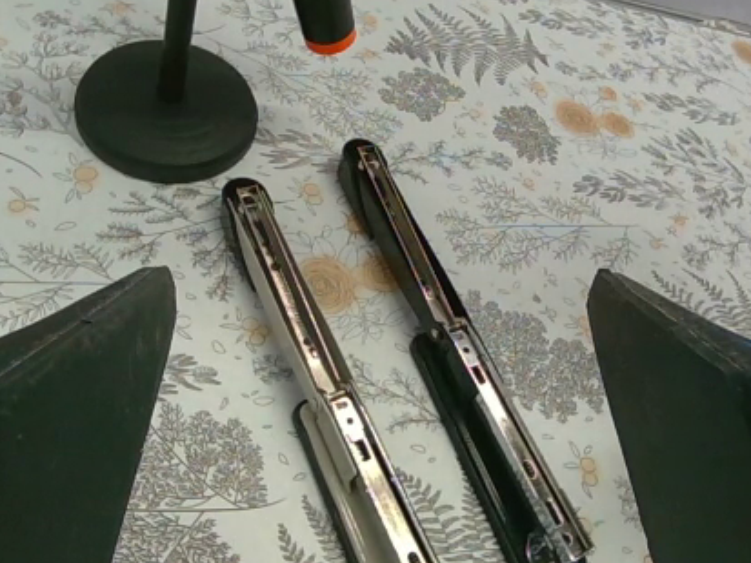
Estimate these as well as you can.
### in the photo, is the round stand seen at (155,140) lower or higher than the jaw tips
Higher.

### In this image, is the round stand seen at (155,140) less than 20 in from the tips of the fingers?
Yes.

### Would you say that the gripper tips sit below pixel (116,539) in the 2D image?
No.

